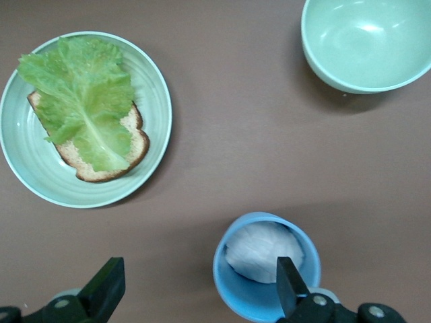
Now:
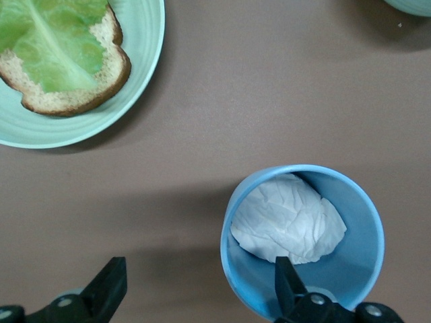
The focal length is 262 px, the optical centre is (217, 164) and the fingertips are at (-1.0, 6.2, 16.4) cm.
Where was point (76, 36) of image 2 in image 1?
[112, 128]
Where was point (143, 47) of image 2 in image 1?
[157, 127]
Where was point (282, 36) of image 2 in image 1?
[258, 109]
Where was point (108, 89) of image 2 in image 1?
[134, 161]
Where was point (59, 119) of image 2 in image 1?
[101, 183]
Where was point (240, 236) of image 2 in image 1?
[233, 263]
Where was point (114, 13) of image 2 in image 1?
[136, 107]
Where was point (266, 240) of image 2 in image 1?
[252, 265]
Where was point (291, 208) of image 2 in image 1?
[269, 241]
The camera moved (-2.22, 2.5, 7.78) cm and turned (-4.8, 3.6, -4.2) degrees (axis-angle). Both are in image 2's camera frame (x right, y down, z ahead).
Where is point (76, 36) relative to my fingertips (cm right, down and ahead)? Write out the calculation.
Same point in image 1: (112, 128)
Lens distortion: small
Without the rotation = (112, 128) rotated by (4.8, -3.6, 4.2) degrees = (94, 95)
Parallax in y = 95 - 36 = 59 px
Pixels from centre = 95 - 164 = -69 px
Depth = (focal length * move down - pixels from centre * move ahead) / parallax = (262 * 2.5 - (-69) * 7.78) / 59 = (655 - (-536.82)) / 59 = 1191.82 / 59 = 20.2 cm
Right of the camera ≈ -11.0 cm
Down from the camera ≈ -10.0 cm
Offset = (right, down, depth) - fingertips = (-11.0, -10.0, 20.2) - (-1.0, 6.2, 16.4) = (-10.0, -16.2, 3.8) cm
Between the fingers? no
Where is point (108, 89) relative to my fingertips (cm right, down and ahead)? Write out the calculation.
Same point in image 1: (134, 161)
Lens distortion: small
Without the rotation = (134, 161) rotated by (4.8, -3.6, 4.2) degrees = (116, 132)
Parallax in y = 132 - 89 = 43 px
Pixels from centre = 132 - 164 = -32 px
Depth = (focal length * move down - pixels from centre * move ahead) / parallax = (262 * 2.5 - (-32) * 7.78) / 43 = (655 - (-248.96)) / 43 = 903.96 / 43 = 21.0 cm
Right of the camera ≈ -8.9 cm
Down from the camera ≈ -6.1 cm
Offset = (right, down, depth) - fingertips = (-8.9, -6.1, 21.0) - (-1.0, 6.2, 16.4) = (-7.9, -12.3, 4.6) cm
Between the fingers? no
